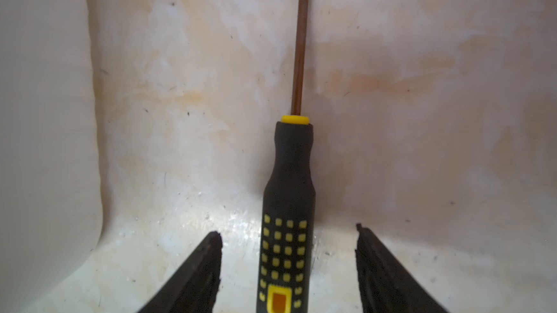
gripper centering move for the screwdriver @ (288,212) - 0.0 in right, then 0.7 in up
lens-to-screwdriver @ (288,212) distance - 3.6 in
